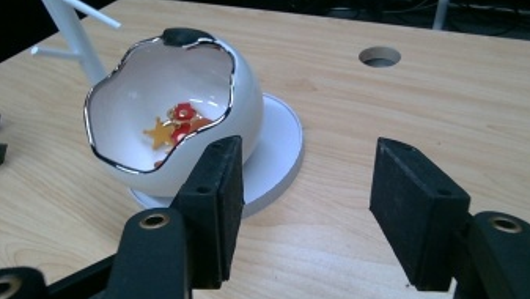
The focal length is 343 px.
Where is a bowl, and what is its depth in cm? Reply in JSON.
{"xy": [242, 109], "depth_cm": 23.2}
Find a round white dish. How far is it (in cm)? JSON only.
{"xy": [282, 148], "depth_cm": 30.4}
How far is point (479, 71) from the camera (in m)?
0.371
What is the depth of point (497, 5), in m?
1.703
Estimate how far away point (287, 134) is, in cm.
31.5
